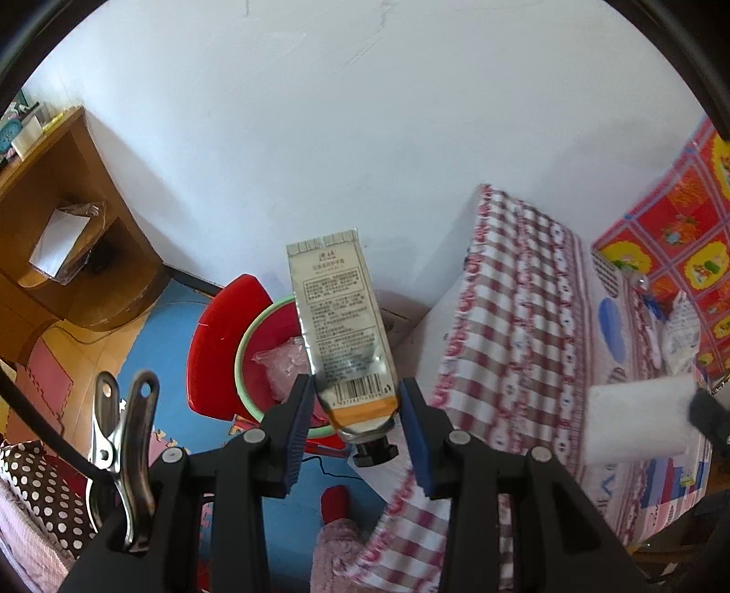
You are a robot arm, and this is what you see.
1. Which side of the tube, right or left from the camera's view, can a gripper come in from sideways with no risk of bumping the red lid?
right
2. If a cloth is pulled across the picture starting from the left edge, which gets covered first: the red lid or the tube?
the red lid
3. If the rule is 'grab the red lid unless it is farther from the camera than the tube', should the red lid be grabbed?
no
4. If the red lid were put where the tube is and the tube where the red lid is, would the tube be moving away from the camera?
yes
